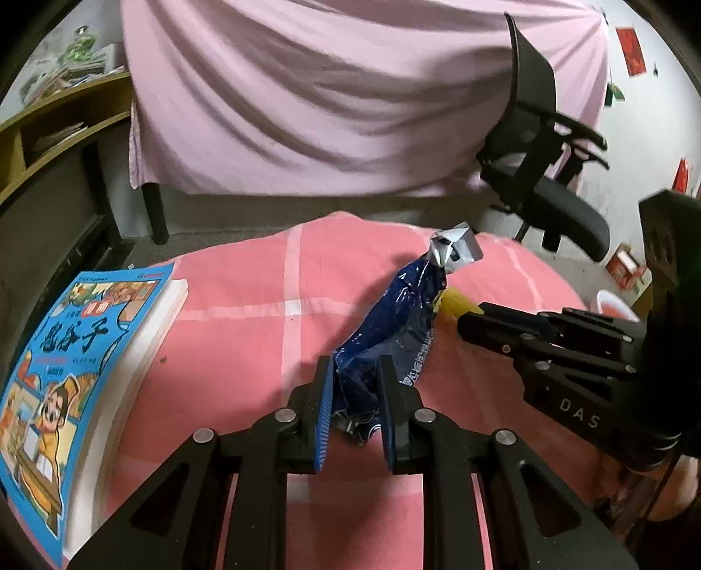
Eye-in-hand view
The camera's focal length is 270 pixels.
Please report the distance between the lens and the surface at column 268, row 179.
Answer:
76 centimetres.
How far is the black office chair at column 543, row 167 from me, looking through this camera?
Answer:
44 centimetres.
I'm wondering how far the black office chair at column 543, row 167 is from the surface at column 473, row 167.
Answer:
44 centimetres.
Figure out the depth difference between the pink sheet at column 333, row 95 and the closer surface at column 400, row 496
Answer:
53 centimetres.
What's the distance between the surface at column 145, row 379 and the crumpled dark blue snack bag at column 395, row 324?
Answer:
13 centimetres.
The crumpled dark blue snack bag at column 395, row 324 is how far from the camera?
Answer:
14 centimetres.
